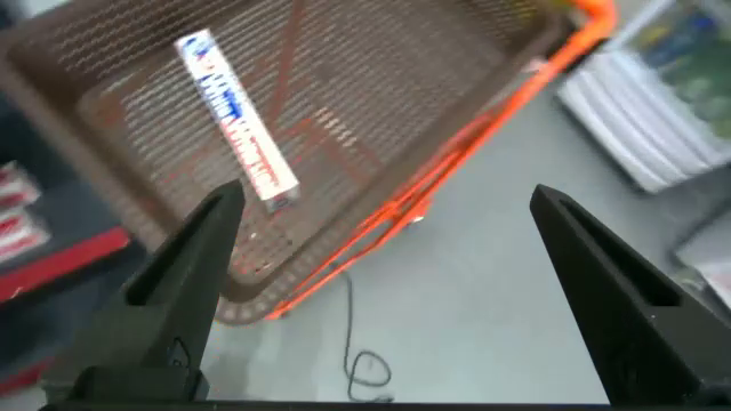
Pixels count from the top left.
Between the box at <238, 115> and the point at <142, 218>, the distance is 143 mm.
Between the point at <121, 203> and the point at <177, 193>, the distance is 91 mm.
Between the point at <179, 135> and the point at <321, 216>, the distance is 181 mm.
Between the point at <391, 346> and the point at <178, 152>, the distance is 856 mm.
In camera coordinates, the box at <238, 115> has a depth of 389 mm.
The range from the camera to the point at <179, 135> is 418 mm.
